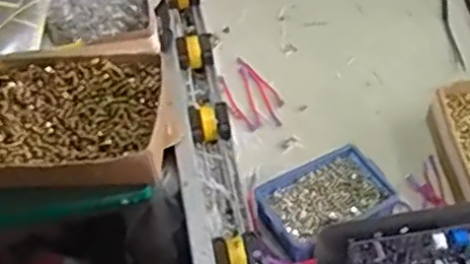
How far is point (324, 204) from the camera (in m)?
0.78
